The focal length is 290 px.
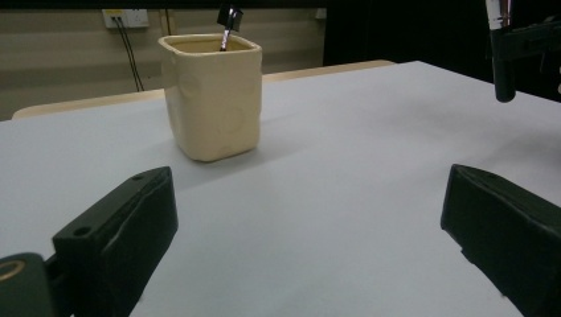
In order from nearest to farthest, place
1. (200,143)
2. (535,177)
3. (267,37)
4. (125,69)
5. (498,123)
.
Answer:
(200,143), (535,177), (498,123), (125,69), (267,37)

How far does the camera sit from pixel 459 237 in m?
0.084

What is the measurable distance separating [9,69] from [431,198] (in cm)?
149.7

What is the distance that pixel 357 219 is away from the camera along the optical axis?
0.239 m

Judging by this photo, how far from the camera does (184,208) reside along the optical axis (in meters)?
0.239

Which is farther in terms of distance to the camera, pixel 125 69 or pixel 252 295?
pixel 125 69

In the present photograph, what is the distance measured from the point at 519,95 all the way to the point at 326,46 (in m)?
1.094

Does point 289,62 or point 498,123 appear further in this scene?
point 289,62

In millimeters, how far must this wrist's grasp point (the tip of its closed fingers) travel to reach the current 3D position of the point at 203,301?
115

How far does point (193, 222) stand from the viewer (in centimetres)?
22.7

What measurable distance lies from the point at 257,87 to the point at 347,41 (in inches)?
54.38

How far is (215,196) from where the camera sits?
0.832ft

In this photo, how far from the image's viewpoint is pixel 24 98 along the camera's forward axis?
116.4 cm

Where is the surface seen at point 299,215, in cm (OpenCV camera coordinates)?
(1.5, 4.8, 23.9)

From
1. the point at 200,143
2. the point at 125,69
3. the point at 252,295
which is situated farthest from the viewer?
the point at 125,69

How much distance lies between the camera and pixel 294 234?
0.730 ft

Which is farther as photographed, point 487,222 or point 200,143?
point 200,143

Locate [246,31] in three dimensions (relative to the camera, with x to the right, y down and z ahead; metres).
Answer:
(-0.192, -0.714, 1.602)

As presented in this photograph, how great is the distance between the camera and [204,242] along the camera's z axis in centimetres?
21.1

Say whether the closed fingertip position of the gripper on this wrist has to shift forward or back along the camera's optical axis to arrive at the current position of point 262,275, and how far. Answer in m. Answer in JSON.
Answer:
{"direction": "forward", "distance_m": 0.078}

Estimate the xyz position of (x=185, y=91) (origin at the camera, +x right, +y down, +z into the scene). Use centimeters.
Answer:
(-8.1, -5.7, 24.4)

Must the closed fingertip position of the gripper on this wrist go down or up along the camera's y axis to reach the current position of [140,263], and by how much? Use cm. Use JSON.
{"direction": "down", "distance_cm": 1.9}

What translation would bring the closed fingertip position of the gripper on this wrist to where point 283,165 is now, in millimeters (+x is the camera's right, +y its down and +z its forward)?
(-7, 0, 185)

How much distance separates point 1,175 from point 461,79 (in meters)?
0.735

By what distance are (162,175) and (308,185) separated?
202 mm

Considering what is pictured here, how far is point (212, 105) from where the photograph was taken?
256mm

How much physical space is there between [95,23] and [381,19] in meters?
1.290
